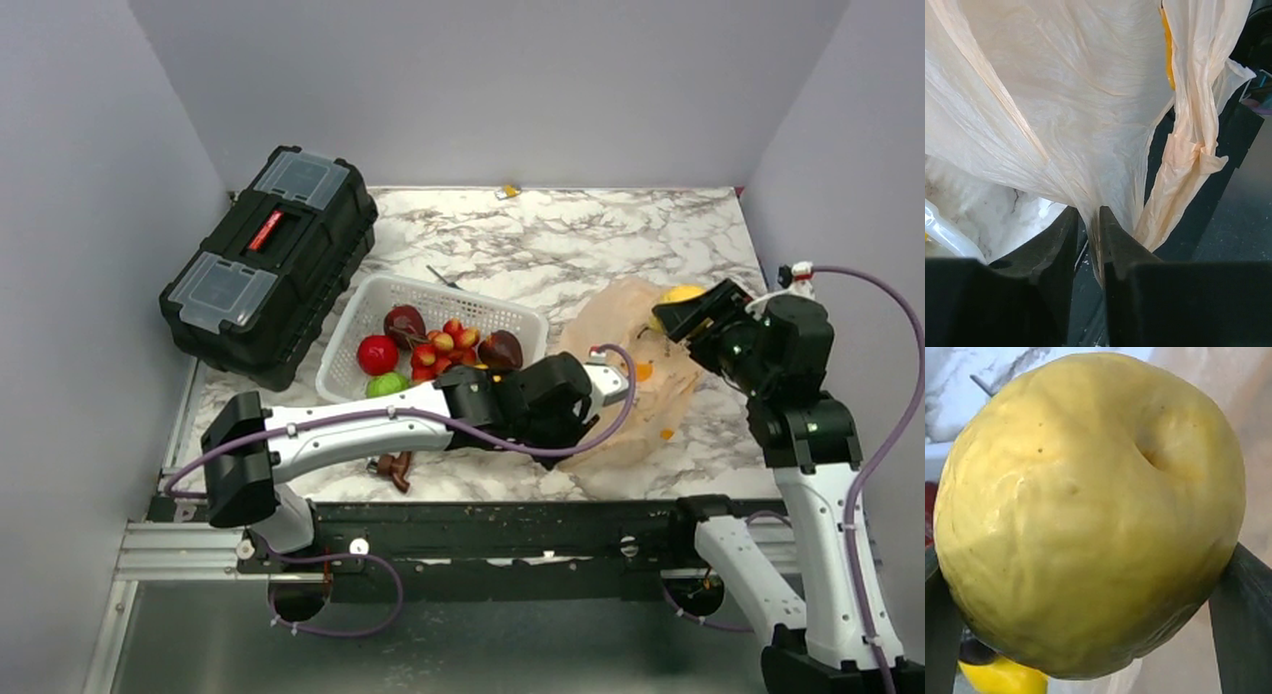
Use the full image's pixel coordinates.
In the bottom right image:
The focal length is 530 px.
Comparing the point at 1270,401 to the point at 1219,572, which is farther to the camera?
the point at 1270,401

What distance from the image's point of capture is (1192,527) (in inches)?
4.19

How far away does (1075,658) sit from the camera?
11.3 cm

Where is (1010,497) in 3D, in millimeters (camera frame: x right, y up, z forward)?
(-16, 4, 99)

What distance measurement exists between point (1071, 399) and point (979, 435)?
0.83 inches

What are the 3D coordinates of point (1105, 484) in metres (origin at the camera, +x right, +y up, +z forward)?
(0.001, 0.007, 0.098)

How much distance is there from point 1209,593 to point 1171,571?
2.1 cm

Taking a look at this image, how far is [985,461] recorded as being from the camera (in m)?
0.10

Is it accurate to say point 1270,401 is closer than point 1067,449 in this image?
No

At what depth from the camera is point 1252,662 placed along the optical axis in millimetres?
99

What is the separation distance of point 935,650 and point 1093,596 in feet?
0.12

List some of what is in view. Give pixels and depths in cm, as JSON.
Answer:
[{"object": "yellow fruit", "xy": [1083, 484], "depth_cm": 9.7}]

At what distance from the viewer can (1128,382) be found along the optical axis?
112 mm

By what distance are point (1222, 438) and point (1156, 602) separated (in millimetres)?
40

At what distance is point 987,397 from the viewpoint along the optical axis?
62.4cm

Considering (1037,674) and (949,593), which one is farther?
(1037,674)

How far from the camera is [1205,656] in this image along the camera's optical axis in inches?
11.80

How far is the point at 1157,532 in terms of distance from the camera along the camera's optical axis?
0.332ft
